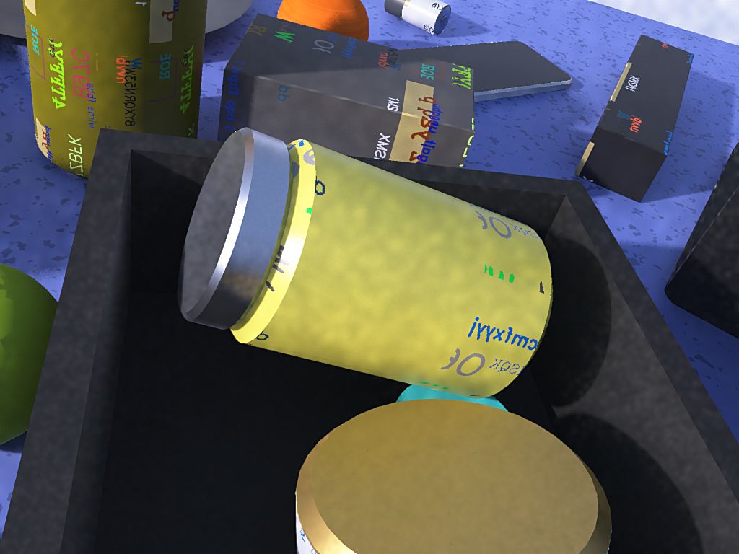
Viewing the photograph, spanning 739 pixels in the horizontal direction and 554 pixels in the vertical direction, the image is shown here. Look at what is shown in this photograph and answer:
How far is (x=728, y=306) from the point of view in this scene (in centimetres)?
37.2

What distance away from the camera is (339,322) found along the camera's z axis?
0.704ft

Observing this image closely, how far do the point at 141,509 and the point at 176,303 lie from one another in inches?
3.83

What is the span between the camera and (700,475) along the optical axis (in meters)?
0.22

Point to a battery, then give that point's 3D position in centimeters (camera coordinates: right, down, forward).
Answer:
(421, 14), at (4.2, -21.3, 58.6)

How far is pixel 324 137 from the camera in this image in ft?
1.22

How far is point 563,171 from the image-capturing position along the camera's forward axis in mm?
477

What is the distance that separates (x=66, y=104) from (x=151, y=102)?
0.04 m

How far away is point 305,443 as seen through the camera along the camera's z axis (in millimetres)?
272

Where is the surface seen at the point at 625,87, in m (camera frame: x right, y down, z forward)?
(0.180, -0.133, 0.507)

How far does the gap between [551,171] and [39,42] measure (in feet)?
1.01

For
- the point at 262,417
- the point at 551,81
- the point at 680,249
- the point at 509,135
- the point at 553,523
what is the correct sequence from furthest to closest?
the point at 551,81, the point at 509,135, the point at 680,249, the point at 262,417, the point at 553,523

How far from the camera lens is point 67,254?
32.1 cm

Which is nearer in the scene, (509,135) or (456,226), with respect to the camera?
(456,226)

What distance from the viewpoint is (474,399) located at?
0.911ft

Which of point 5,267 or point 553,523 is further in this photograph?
point 5,267

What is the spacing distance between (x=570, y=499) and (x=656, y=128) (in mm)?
345

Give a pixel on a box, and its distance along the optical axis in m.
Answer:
(638,120), 0.470 m

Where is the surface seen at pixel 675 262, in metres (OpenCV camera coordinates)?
(0.181, -0.009, 0.426)
